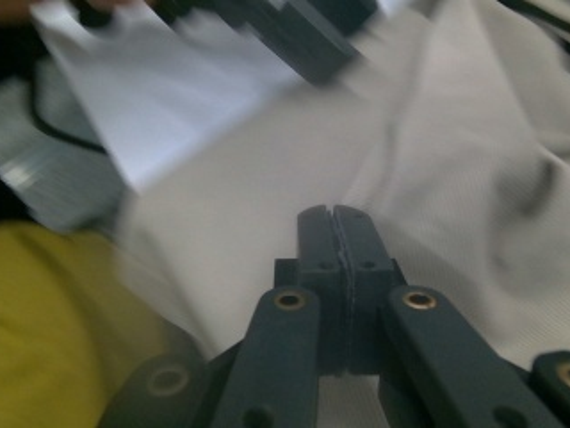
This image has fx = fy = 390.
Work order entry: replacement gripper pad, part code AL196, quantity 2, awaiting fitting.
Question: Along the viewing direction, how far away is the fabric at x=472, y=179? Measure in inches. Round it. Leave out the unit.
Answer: 4

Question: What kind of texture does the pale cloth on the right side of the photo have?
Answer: Fine, woven-looking ribbing

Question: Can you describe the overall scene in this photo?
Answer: A dark gripper with its two fingers together is in the foreground, over a rumpled pale cloth. Something yellow is at the lower left, and a bright white area and another dark mechanical part appear near the top. Much of the background is blurry.

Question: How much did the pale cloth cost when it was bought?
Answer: The photo can't tell us what the cloth cost.

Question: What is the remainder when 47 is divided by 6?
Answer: 5

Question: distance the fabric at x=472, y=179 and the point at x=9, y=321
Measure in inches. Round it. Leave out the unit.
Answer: 10

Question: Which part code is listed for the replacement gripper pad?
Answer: AL196

